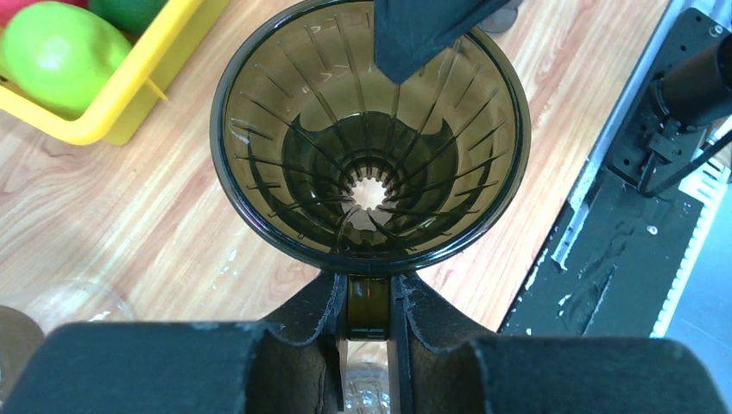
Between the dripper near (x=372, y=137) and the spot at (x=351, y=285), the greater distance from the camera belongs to the dripper near (x=372, y=137).
